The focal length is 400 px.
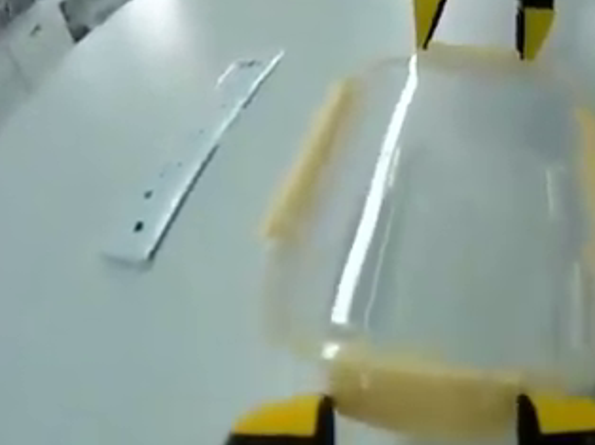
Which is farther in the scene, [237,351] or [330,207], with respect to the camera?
[330,207]

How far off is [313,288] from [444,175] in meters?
0.121

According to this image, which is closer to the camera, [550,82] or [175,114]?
[550,82]

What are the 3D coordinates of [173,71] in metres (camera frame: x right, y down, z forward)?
(-0.173, -0.189, 0.480)

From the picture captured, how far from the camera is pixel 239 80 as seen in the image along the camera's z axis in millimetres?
417

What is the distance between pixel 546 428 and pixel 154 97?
484mm

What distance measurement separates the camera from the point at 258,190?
302mm

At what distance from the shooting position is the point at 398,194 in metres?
0.263

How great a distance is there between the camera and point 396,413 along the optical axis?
4.29 inches

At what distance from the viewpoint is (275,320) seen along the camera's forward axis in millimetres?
233

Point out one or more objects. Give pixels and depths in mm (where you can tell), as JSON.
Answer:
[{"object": "long white power strip", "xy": [196, 160], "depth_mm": 344}, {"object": "round white table", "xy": [54, 364]}, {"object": "clear plastic storage box", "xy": [461, 222]}]

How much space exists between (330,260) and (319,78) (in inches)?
8.36

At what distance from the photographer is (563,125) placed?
10.50 inches

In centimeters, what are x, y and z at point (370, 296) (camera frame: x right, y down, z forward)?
(4.1, 4.2, 22.4)

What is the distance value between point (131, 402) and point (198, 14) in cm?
60.9

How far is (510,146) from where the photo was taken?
26.6 cm

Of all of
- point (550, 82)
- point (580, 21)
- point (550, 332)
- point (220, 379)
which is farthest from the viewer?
point (580, 21)

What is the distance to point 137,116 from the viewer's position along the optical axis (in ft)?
1.409
